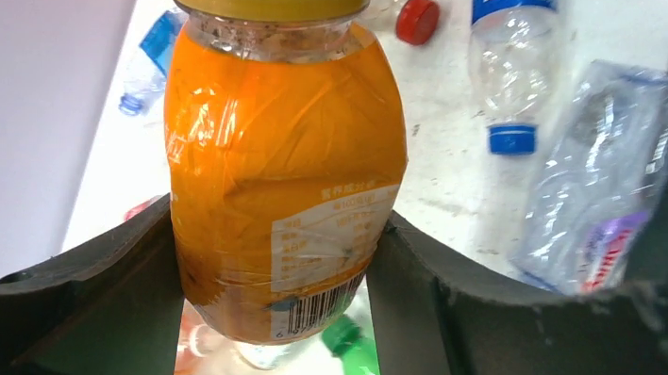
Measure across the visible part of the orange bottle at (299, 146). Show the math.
Actual size ≈ 5.3 cm
Endpoints: (165, 146), (405, 146)
Size in the image = 405 - 165 = 240 px
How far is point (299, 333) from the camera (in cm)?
11.5
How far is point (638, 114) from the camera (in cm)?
25.0
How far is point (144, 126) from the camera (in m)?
0.602
